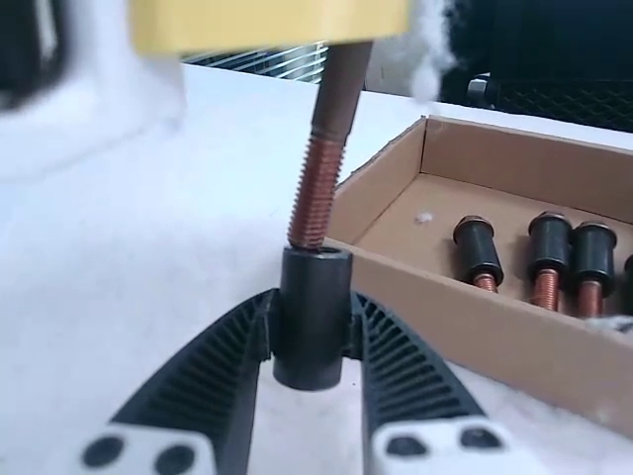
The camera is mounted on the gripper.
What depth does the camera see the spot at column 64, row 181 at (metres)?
0.353 m.

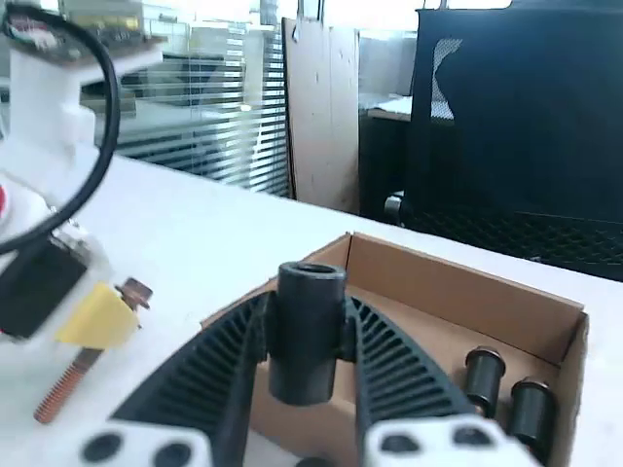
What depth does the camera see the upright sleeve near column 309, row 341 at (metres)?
0.120 m.

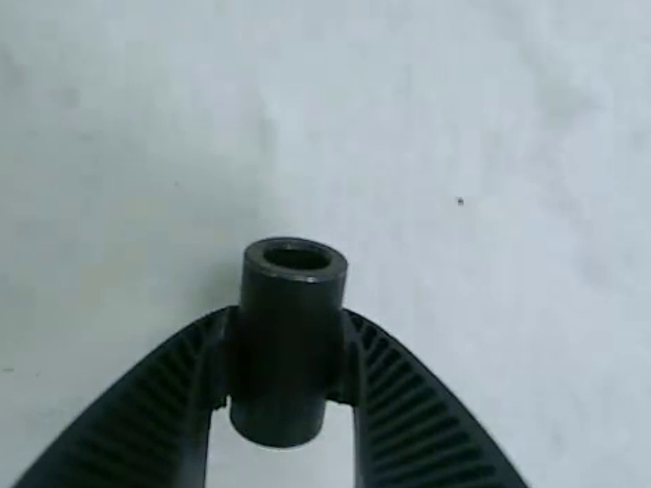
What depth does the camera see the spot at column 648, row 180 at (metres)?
0.134 m.

